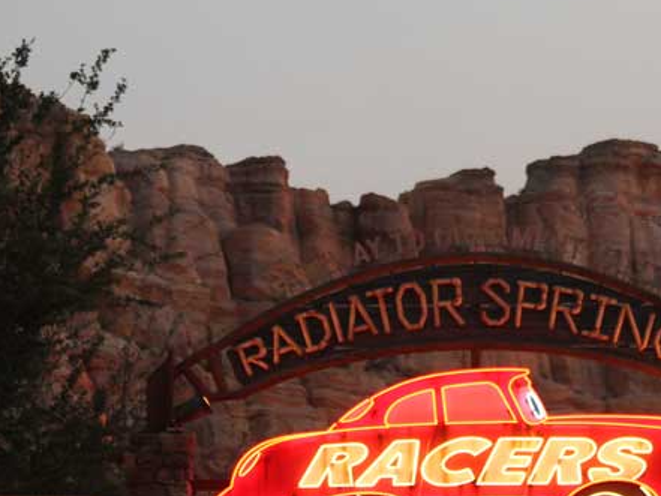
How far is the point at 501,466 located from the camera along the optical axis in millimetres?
31582

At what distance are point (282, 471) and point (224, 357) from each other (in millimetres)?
1802

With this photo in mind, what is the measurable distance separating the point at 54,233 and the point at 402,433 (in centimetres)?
612

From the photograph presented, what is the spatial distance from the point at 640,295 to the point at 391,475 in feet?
13.3

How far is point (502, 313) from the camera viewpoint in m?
32.2

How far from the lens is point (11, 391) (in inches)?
1338

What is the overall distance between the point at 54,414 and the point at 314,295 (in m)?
5.00

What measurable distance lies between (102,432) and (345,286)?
4689 millimetres

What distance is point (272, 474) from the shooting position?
3195 cm

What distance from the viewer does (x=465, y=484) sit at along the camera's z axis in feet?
104

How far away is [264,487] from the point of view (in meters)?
31.9

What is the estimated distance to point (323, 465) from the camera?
31.8m

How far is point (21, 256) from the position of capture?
33.8 meters

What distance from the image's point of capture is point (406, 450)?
31.7 meters

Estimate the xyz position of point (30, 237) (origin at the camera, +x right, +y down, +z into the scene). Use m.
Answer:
(-4.14, -0.15, 33.70)

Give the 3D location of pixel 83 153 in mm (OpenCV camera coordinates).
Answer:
(-3722, -1426, 36606)

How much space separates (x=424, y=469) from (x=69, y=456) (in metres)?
5.65

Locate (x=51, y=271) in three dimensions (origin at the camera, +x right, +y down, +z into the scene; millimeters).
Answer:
(-3870, 329, 33865)
